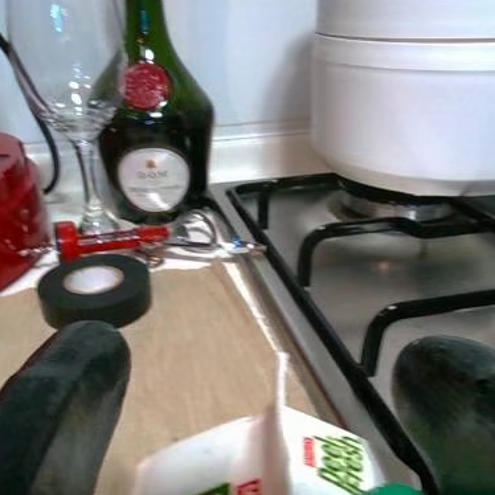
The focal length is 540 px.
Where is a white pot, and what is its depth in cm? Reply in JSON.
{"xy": [474, 118], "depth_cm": 31.3}
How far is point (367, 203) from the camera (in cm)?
38.9
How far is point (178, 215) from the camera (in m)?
0.43
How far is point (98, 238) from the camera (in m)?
0.37
